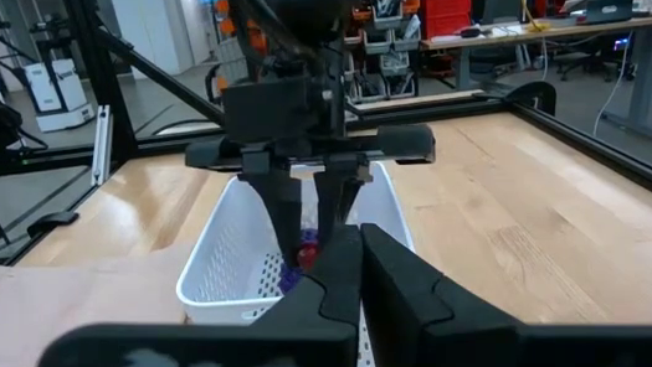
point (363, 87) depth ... 2.9 m.
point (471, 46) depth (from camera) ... 2.6 m.
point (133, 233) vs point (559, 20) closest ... Point (133, 233).
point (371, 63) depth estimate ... 2.8 m.
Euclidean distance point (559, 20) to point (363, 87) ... 1.5 m.
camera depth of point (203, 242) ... 0.3 m.
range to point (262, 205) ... 0.4 m.
